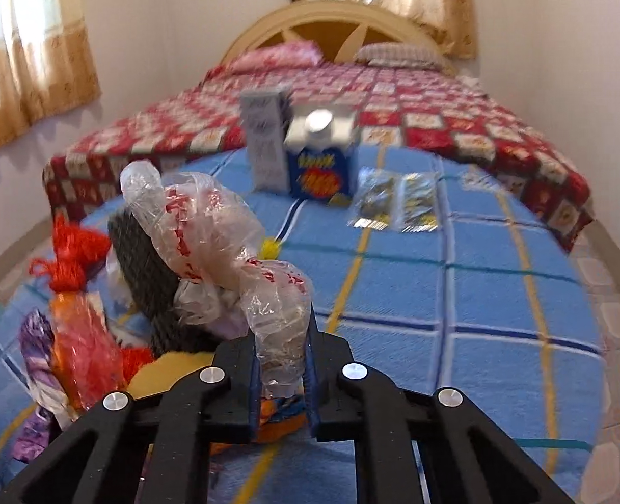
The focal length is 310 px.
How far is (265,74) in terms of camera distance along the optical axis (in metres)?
1.79

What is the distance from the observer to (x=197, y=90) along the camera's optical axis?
1.56 meters

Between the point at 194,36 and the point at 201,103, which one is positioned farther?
the point at 194,36

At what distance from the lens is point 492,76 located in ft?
6.34

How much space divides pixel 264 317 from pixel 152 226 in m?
0.07

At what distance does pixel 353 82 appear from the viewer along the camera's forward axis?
1.25m

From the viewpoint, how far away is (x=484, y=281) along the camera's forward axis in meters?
0.24

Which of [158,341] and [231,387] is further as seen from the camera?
[158,341]

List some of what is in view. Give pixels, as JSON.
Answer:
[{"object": "clear plastic bag", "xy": [220, 252]}]

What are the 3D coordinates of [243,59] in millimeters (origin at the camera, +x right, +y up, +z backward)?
(-442, 1365, -1895)

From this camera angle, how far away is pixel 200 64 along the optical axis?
2.39 metres

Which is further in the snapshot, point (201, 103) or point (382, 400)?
point (201, 103)

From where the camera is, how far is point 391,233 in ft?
0.99

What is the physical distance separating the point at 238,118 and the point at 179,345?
0.74 metres

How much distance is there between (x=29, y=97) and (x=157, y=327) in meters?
1.96

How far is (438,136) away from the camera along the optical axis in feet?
1.85

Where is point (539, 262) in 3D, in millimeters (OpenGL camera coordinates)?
(220, -13, -240)

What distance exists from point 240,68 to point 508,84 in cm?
211.6
